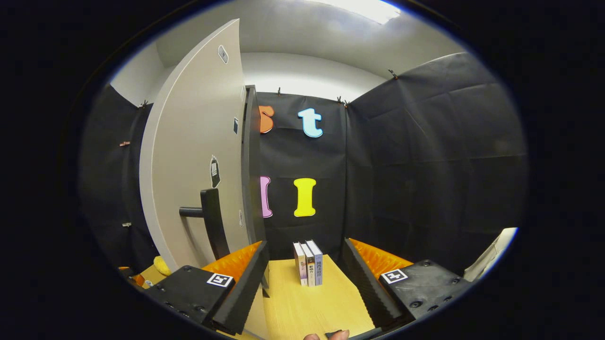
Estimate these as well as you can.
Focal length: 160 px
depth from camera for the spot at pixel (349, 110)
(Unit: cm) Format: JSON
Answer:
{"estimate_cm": 117.2}
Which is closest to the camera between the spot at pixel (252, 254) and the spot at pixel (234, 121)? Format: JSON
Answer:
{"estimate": "spot at pixel (252, 254)"}
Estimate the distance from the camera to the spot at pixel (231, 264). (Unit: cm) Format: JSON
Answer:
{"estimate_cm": 8.6}
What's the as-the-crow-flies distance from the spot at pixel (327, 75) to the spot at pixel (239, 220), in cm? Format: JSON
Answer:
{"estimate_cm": 162.3}
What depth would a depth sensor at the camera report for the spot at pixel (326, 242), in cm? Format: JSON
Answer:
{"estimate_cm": 105.9}
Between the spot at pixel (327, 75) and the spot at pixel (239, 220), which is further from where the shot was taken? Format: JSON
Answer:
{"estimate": "spot at pixel (327, 75)"}
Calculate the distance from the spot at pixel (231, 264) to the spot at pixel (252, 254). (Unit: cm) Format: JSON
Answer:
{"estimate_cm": 2.7}
